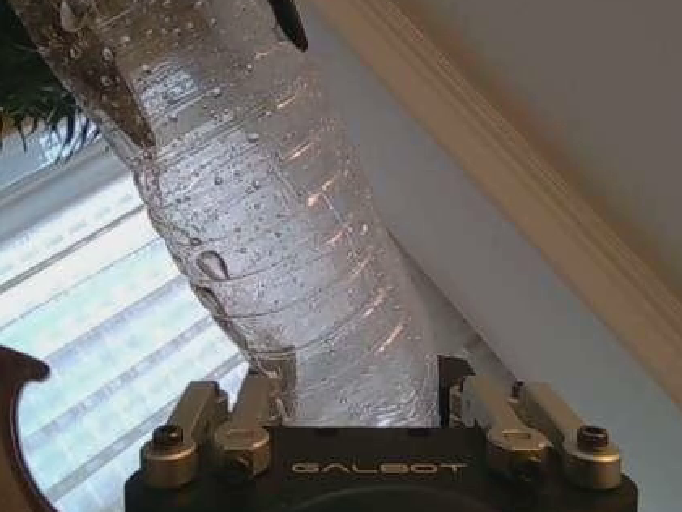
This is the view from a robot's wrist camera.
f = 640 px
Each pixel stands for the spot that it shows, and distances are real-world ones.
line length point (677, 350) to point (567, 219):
0.47 meters
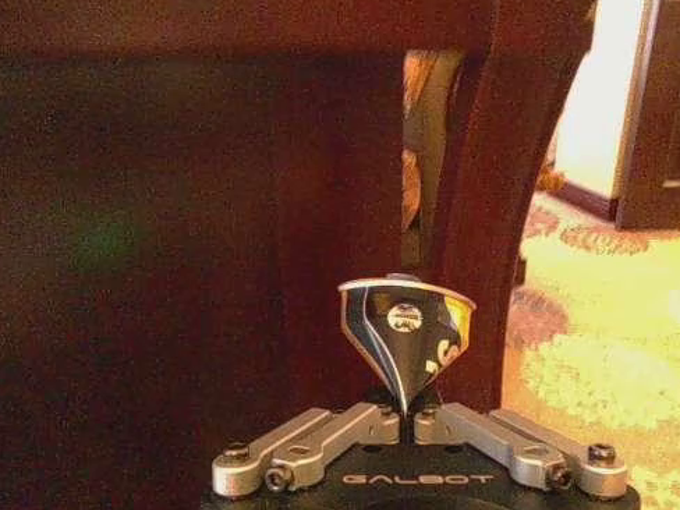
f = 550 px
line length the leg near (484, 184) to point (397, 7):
0.15 meters
